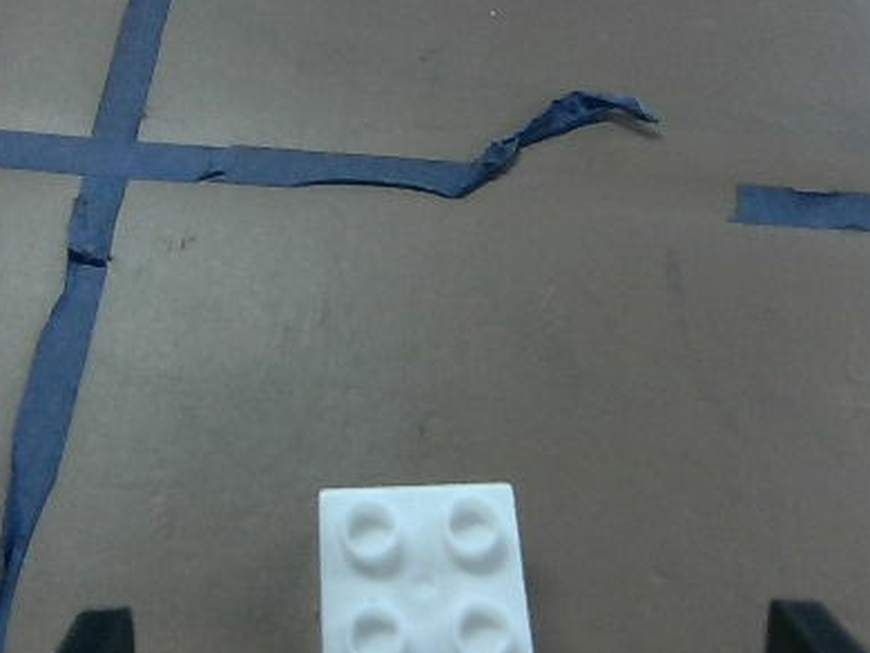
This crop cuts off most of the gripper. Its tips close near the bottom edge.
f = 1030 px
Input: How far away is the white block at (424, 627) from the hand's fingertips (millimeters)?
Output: around 8 mm
